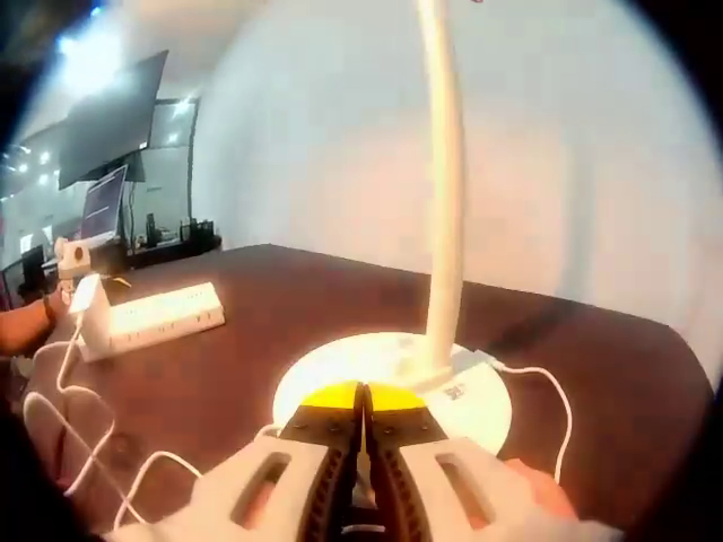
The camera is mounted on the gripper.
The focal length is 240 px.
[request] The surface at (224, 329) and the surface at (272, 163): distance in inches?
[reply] Around 28.9 inches
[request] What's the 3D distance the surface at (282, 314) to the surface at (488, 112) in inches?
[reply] Around 17.4 inches
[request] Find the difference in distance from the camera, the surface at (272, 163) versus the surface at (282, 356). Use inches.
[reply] Around 22.6 inches
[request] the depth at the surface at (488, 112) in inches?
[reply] Around 11.5 inches
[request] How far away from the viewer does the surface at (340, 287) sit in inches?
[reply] Around 14.4 inches
